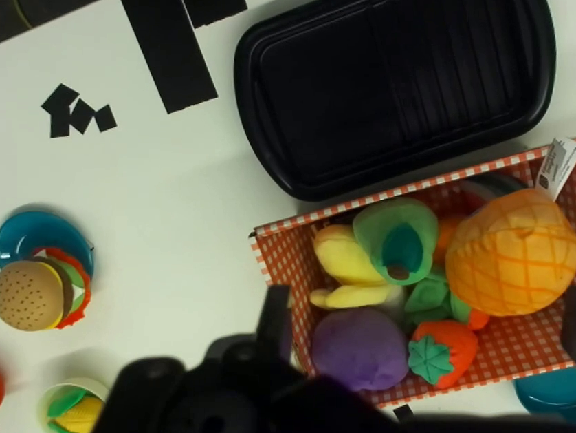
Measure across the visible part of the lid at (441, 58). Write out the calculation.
Real size ≈ 25.9 cm
Edges: (243, 124), (551, 23)
Size in the image = √((551 − 243)² + (124 − 23)²) = 324 px
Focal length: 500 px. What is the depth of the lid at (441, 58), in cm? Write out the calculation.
Distance = focal length × real size / size in the image = 500 × 25.9 / 324 = 40.0 cm
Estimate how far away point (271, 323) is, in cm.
13.1
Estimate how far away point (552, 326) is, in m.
0.43
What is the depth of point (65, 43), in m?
0.45
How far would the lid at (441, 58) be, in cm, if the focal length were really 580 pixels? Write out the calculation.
Distance = focal length × real size / size in the image = 580 × 25.9 / 324 = 46.4 cm
